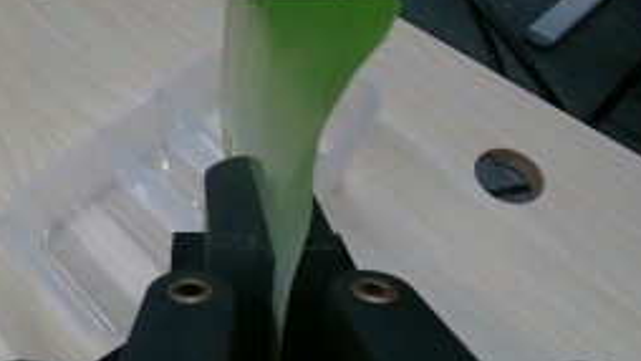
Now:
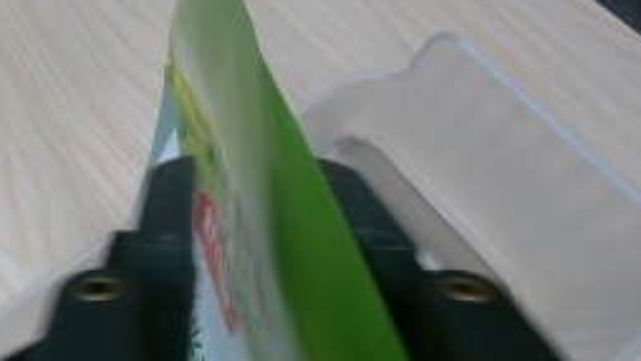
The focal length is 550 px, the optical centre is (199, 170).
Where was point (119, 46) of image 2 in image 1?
[70, 60]
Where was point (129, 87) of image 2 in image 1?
[79, 83]
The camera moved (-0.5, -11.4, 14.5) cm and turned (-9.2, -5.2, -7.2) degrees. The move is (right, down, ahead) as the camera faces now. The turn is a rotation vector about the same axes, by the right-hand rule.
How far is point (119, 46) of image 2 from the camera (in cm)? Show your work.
Match in image 1: (70, 60)
Lens distortion: small
With the camera's turn undone = (70, 60) rotated by (9.2, 5.2, 7.2) degrees = (138, -46)
Shift in y = -46 - 46 = -92 px
Pixels from centre = -46 - 170 = -216 px
Depth = (focal length * move down - pixels from centre * move ahead) / shift = (550 * (-11.4) - (-216) * 14.5) / (-92) = (-6270 - (-3132)) / (-92) = -3138 / (-92) = 34.1 cm
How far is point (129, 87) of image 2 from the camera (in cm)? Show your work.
Match in image 1: (79, 83)
Lens distortion: small
With the camera's turn undone = (79, 83) rotated by (9.2, 5.2, 7.2) degrees = (144, -20)
Shift in y = -20 - 87 = -107 px
Pixels from centre = -20 - 170 = -190 px
Depth = (focal length * move down - pixels from centre * move ahead) / shift = (550 * (-11.4) - (-190) * 14.5) / (-107) = (-6270 - (-2755)) / (-107) = -3515 / (-107) = 32.9 cm
